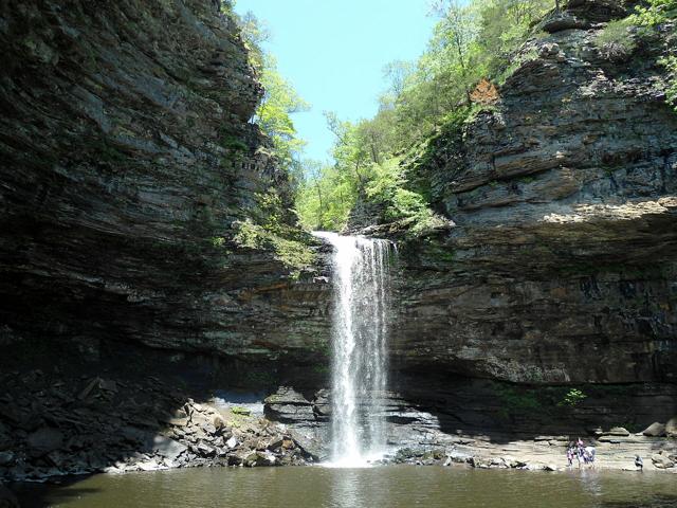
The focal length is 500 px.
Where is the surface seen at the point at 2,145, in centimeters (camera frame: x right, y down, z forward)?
(-1000, -323, 1489)

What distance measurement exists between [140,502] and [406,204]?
1684cm

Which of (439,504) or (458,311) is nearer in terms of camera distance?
(439,504)

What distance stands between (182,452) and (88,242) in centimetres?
848

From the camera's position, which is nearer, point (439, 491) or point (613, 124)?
point (439, 491)

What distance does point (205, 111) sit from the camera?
21656 mm

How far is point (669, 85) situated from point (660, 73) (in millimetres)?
970

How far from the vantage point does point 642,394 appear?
2102 cm

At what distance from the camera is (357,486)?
46.2ft

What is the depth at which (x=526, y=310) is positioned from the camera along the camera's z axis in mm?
22406

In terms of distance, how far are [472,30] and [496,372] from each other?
746 inches

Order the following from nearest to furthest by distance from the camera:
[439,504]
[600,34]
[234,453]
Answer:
[439,504]
[234,453]
[600,34]

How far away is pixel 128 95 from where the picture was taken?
59.6 feet

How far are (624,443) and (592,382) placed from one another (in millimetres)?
2824

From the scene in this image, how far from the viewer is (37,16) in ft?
40.7

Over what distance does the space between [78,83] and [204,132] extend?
6056 millimetres

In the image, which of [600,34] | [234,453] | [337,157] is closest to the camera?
[234,453]

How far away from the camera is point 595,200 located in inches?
793

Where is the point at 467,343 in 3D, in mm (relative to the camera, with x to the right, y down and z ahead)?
(5869, 4081, 22844)

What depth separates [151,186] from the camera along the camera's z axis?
1947 centimetres

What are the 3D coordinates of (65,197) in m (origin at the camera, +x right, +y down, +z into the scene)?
(-9.45, -1.95, 17.28)

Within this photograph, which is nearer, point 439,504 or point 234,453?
point 439,504

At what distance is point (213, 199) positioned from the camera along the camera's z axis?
21.4m
